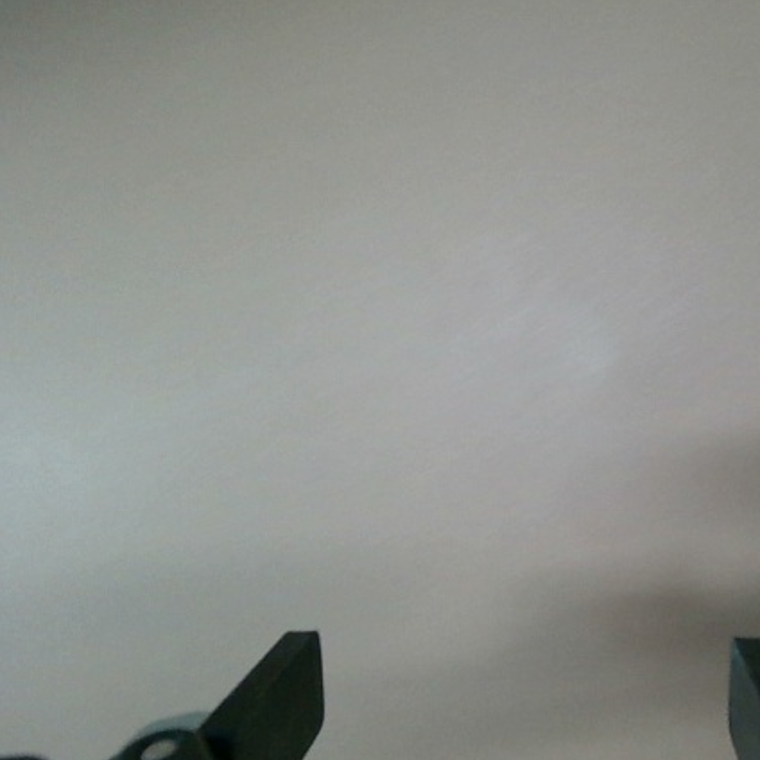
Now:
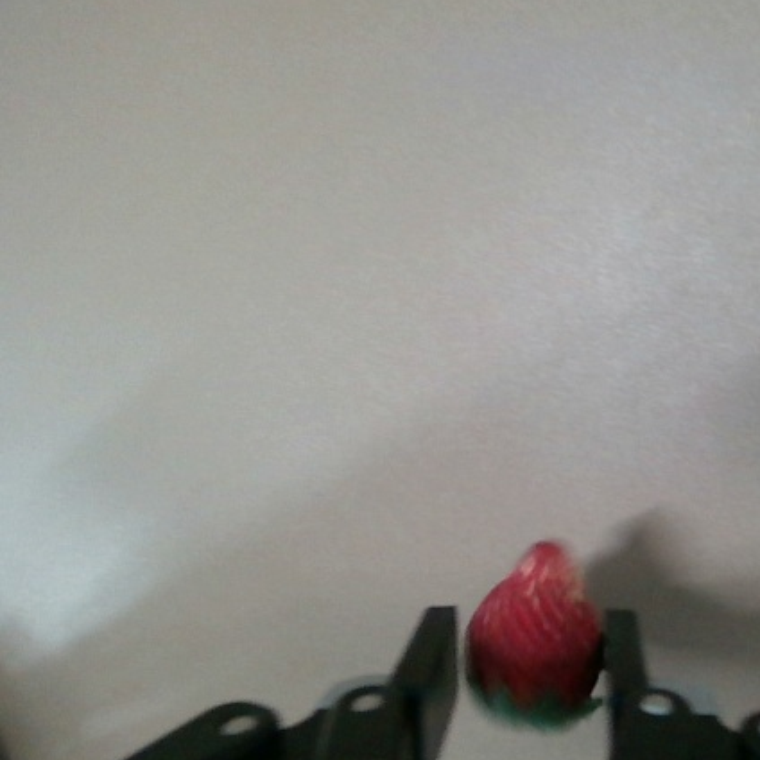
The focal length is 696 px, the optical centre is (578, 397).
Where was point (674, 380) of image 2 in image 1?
[419, 650]
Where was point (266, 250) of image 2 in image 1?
[157, 464]
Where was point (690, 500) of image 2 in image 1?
[413, 724]
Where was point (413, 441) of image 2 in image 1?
[238, 633]
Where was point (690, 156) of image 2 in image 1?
[459, 526]
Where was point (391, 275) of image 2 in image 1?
[251, 519]
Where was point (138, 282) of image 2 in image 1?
[36, 442]
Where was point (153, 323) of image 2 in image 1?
[41, 477]
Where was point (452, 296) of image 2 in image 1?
[291, 549]
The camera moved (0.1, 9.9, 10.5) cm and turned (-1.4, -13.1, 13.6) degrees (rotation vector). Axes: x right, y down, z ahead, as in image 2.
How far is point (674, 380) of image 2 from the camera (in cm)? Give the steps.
In image 1: (419, 650)
Lens distortion: small
Corrected for the turn = (419, 650) rotated by (1.4, 13.1, -13.6) degrees = (640, 638)
Disparity in y = 638 − 380 = 258 px
Pixels from centre = 638 − 397 = 241 px
Depth = (focal length × move down − pixels from centre × move ahead) ÷ disparity = (696 × 9.9 − 241 × 10.5) ÷ 258 = (6890.4 − 2530.5) ÷ 258 = 4359.9 ÷ 258 = 16.9 cm
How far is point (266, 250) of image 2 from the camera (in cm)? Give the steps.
In image 1: (157, 464)
Lens distortion: small
Corrected for the turn = (157, 464) rotated by (1.4, 13.1, -13.6) degrees = (373, 511)
Disparity in y = 511 − 250 = 261 px
Pixels from centre = 511 − 397 = 114 px
Depth = (focal length × move down − pixels from centre × move ahead) ÷ disparity = (696 × 9.9 − 114 × 10.5) ÷ 261 = (6890.4 − 1197) ÷ 261 = 5693.4 ÷ 261 = 21.8 cm
